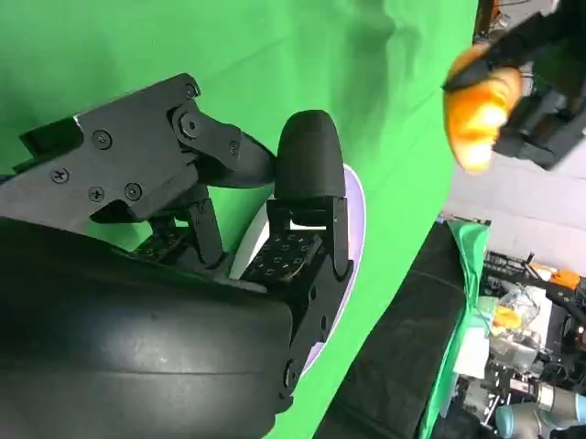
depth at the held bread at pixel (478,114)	263 millimeters
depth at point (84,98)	138 millimeters
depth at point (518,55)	257 millimeters
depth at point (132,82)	151 millimeters
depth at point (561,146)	254 millimeters
